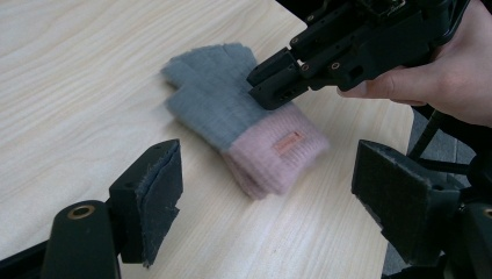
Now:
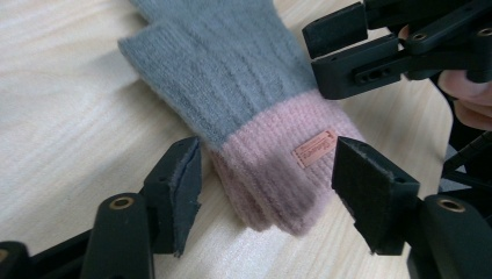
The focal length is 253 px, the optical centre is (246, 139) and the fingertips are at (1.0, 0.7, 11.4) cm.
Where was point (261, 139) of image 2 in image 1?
[250, 142]
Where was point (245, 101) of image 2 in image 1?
[239, 122]
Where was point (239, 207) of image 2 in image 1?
[245, 186]
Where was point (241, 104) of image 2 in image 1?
[237, 123]
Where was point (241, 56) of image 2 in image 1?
[234, 96]
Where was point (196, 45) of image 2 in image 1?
[206, 95]
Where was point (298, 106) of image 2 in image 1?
[274, 119]
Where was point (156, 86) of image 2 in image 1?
[186, 122]
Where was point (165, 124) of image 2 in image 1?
[194, 144]
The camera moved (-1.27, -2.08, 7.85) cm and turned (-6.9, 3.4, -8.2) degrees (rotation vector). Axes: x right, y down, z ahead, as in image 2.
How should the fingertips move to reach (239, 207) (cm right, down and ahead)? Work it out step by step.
Same point in image 1: (245, 186)
Lens distortion: small
Corrected for the turn = (245, 186) rotated by (6.9, -3.4, 8.2) degrees = (226, 154)
Disparity in y = 154 - 207 = -53 px
Pixels from centre = 154 - 139 = 15 px
Depth = (focal length × move down - pixels from centre × move ahead) / disparity = (253 × (-2.08) - 15 × 7.85) / (-53) = (-526.24 - 117.75) / (-53) = -643.99 / (-53) = 12.2 cm
Right of the camera = (x - centre x) × depth / focal length = (239 - 246) × 12.2 / 253 = -0.3 cm
Down from the camera = (y - centre y) × depth / focal length = (207 - 139) × 12.2 / 253 = 3.3 cm
From the fingertips = (right, down, depth) - fingertips = (-0.3, 3.3, 12.2) - (1.0, 0.7, 11.4) = (-1.3, 2.6, 0.8) cm
Between the fingers? no
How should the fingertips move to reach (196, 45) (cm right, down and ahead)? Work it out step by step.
Same point in image 1: (206, 95)
Lens distortion: small, but the shift is too small to rely on once the turn is undone
Depth by eye ≈ 12.9 cm
Right of the camera = (x - centre x) × depth / focal length = (196 - 246) × 12.9 / 253 = -2.5 cm
Down from the camera = (y - centre y) × depth / focal length = (45 - 139) × 12.9 / 253 = -4.8 cm
From the fingertips = (right, down, depth) - fingertips = (-2.5, -4.8, 12.9) - (1.0, 0.7, 11.4) = (-3.5, -5.5, 1.5) cm
Between the fingers? no
